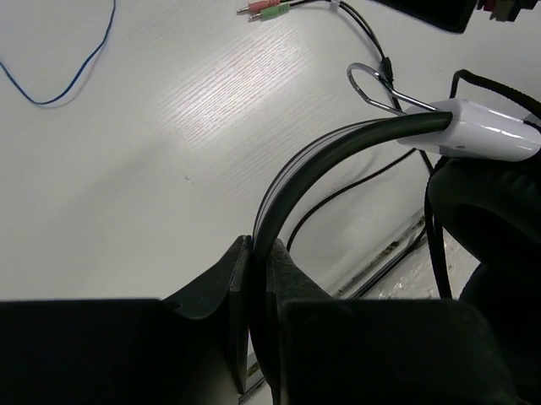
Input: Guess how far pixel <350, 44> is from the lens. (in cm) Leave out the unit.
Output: 37.5
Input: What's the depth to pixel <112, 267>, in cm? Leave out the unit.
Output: 33.3
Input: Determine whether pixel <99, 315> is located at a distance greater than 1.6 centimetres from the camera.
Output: yes
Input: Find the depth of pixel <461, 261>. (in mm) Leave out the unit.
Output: 385
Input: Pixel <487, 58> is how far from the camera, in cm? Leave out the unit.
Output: 39.9
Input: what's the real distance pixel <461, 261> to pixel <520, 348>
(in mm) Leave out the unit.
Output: 266
